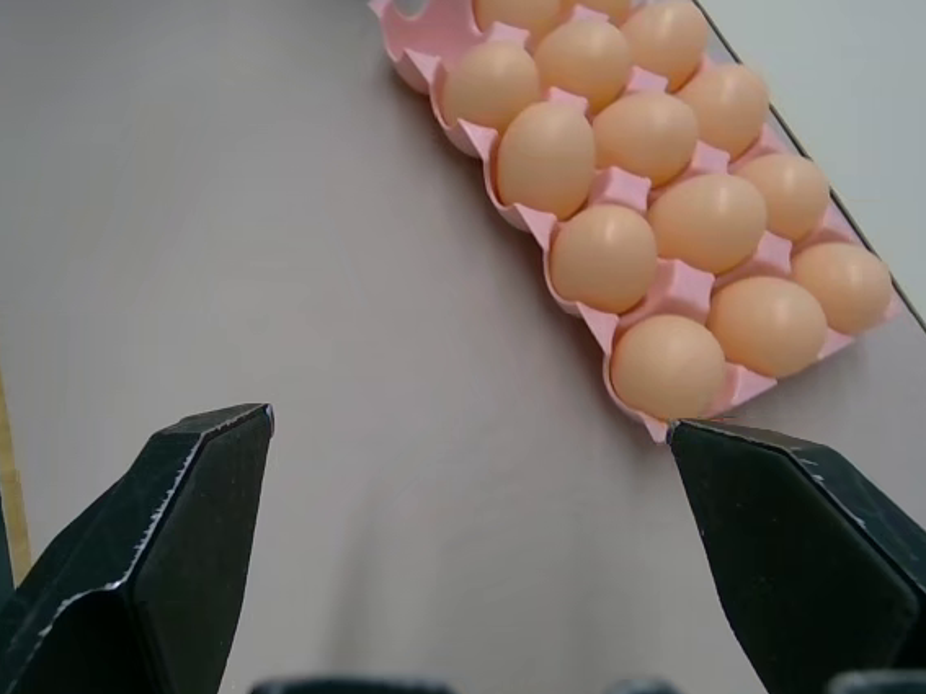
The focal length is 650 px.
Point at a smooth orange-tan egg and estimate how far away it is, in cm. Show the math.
Position in the image: (667, 363)
Edge pixels: (611, 367), (725, 367)
Size in pixels = 725 - 611 = 114 px
True size: about 3.9 cm
Distance from the camera = focal length * true size / size in pixels = 650 * 3.9 / 114 = 22.2 cm
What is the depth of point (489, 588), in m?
0.216
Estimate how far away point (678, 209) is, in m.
0.248
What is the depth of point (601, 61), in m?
0.275
